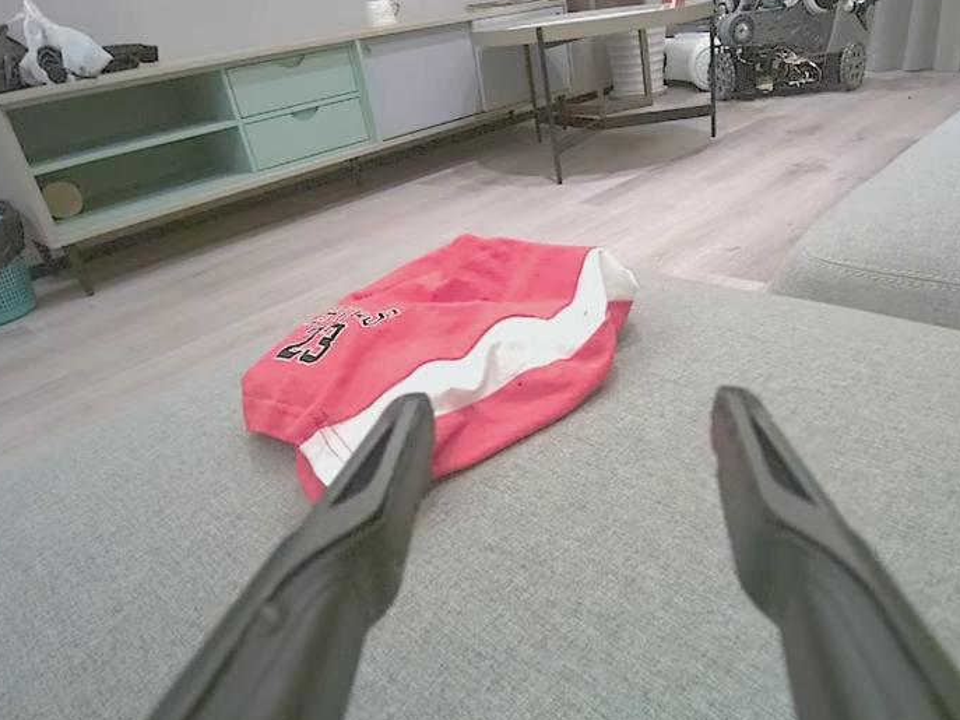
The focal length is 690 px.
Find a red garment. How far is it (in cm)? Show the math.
Location: (484, 327)
Endpoints: (290, 444), (622, 267)
Size in pixels = √((622 − 290)² + (444 − 267)²) = 376 px
Actual size ≈ 19.8 cm
Distance from the camera = focal length × actual size ÷ size in pixels = 690 × 19.8 ÷ 376 = 36.3 cm
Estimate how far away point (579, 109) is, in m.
2.974
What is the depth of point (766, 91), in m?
3.099
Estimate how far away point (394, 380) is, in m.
0.326
